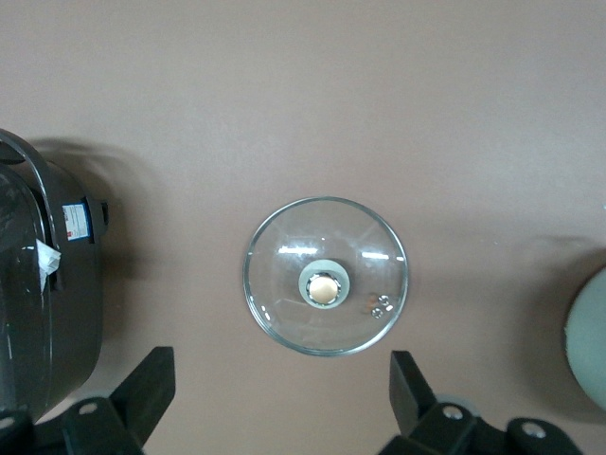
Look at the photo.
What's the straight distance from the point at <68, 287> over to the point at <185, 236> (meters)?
Just about 0.164m.
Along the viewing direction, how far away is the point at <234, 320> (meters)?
Around 0.563m.
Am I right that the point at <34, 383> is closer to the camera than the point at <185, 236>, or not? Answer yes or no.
Yes.
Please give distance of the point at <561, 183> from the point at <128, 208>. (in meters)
0.624m
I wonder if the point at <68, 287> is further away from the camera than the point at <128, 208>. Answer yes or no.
No.
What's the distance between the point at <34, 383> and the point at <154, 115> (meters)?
Approximately 0.377m.
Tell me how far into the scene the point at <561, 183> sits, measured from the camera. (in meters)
About 0.498m.
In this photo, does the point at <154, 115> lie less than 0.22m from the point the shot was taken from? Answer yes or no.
No.
